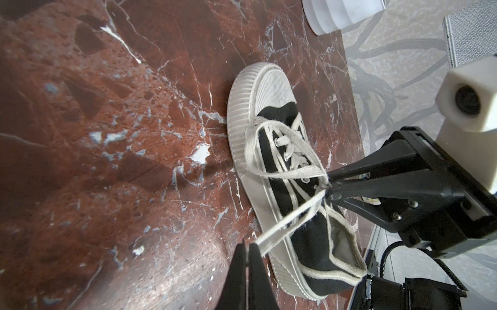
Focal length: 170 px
Q1. Treating the image as a 2D array with row 0 at the bottom, is the sneaker near (308, 238) in a lower-numbered row than the sole near (240, 112)?
A1. yes

Q2. If you convert top-origin pixel y to y-up coordinates using y' = height - y, which has the smaller y', the sneaker near (308, 238) or the sole near (240, 112)?
A2. the sneaker

